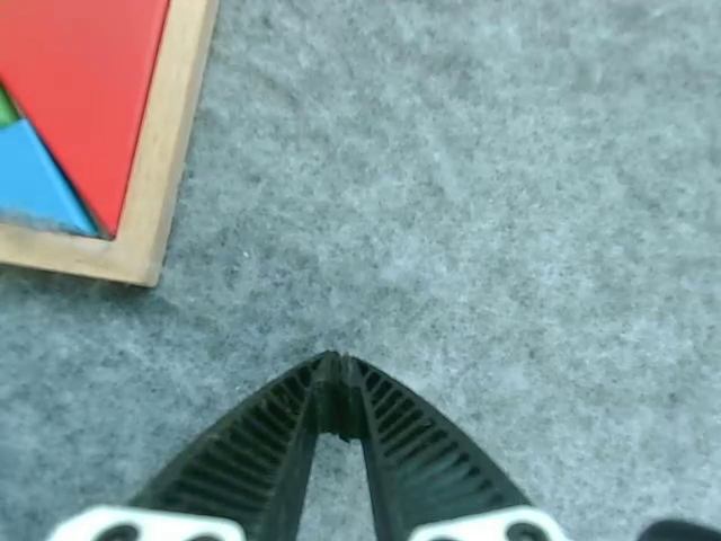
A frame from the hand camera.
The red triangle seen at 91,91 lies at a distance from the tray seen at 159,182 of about twenty-nine millimetres.
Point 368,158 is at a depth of one hundred forty-one millimetres.
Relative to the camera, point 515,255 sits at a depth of one hundred forty-two millimetres.
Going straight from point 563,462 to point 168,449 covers one hundred two millimetres.
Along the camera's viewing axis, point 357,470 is one hundred thirty millimetres out.
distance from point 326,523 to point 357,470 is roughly fifteen millimetres
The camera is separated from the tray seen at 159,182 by one hundred twenty-eight millimetres.
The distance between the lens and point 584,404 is one hundred thirty-eight millimetres.
